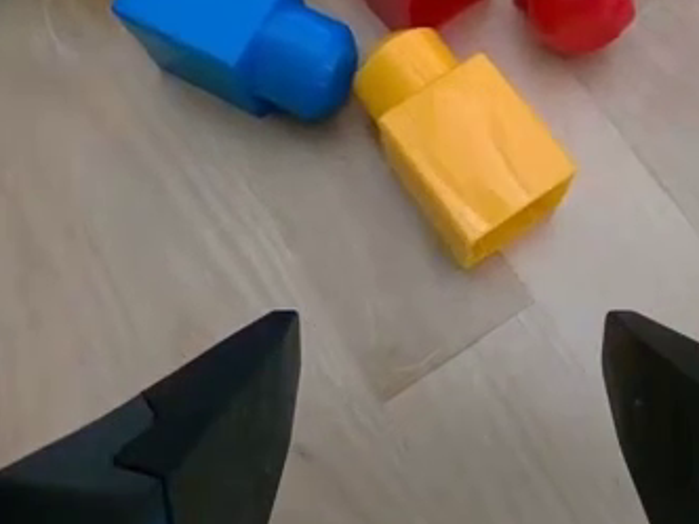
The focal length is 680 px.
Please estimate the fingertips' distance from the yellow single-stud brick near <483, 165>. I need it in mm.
58
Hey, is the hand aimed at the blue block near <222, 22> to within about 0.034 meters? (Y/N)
N
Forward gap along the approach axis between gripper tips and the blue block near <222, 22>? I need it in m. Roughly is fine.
0.08
